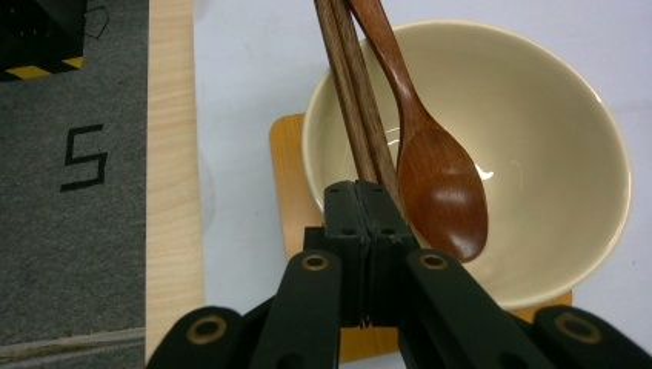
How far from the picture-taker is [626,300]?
168mm

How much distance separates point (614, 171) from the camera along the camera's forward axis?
0.123 m

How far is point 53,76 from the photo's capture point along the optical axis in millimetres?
1052

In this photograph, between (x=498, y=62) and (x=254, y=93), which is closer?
(x=498, y=62)

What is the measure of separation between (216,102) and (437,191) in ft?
0.495

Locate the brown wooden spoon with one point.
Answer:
(439,180)

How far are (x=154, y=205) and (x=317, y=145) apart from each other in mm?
135

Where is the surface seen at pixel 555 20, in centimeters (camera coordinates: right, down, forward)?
(16.6, -11.9, 23.8)

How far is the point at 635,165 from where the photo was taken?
19.5 centimetres

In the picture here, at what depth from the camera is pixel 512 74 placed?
0.151 metres

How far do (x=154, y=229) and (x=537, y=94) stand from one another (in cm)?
22.1

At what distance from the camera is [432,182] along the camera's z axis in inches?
5.82

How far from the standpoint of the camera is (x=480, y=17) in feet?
0.788

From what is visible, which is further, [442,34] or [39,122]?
[39,122]

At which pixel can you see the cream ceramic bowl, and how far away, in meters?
[538, 154], 0.156 meters

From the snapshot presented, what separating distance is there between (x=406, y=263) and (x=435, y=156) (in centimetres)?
8.9

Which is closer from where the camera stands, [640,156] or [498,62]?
[498,62]

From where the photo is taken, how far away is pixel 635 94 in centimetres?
21.3

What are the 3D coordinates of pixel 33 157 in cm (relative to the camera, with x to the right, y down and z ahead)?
(-82.9, -7.9, 93.8)
